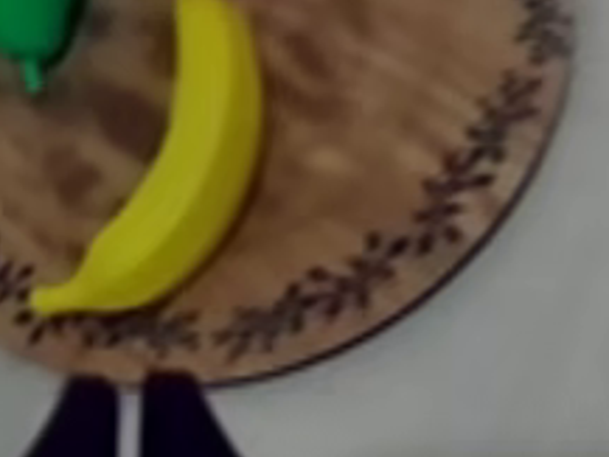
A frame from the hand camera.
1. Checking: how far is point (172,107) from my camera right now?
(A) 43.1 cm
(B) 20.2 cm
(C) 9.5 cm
A
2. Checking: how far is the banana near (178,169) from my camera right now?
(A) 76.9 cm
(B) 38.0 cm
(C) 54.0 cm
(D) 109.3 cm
B
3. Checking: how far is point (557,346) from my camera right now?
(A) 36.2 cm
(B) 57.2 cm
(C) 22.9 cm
A
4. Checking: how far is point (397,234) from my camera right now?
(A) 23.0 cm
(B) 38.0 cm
B
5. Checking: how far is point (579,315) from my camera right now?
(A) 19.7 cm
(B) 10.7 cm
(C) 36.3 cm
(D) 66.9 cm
C
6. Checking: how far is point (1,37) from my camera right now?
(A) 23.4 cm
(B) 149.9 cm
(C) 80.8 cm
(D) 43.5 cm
D
